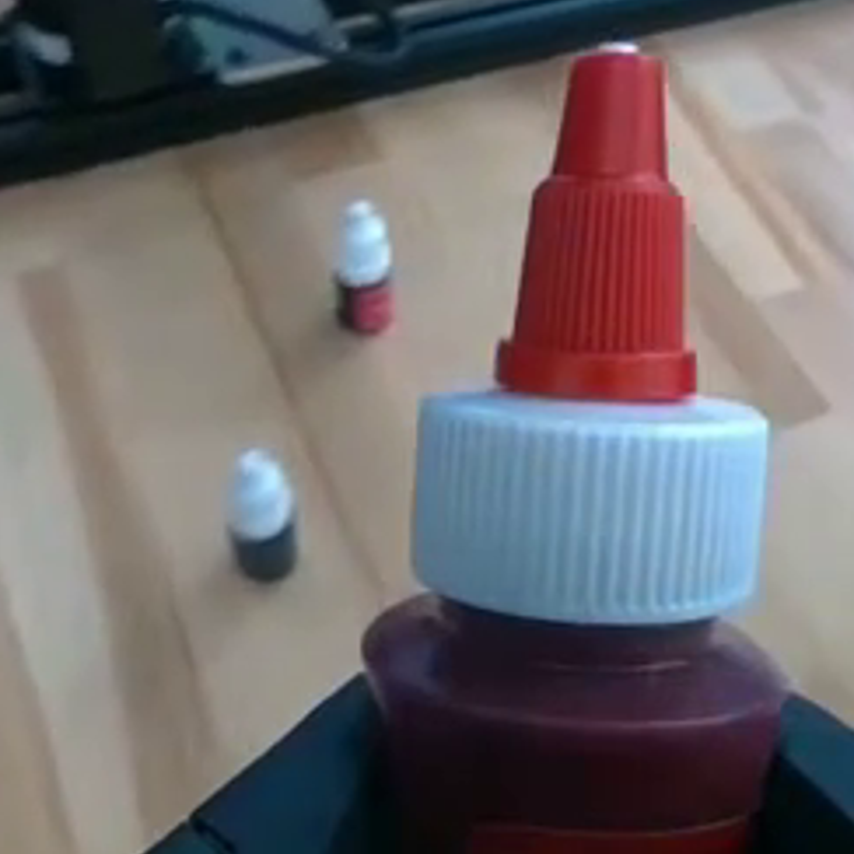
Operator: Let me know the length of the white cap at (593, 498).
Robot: Around 2.7 centimetres long.
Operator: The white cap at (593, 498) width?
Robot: I'd put it at 1.6 centimetres.
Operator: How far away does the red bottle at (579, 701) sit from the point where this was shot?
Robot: The depth is 8.3 centimetres.
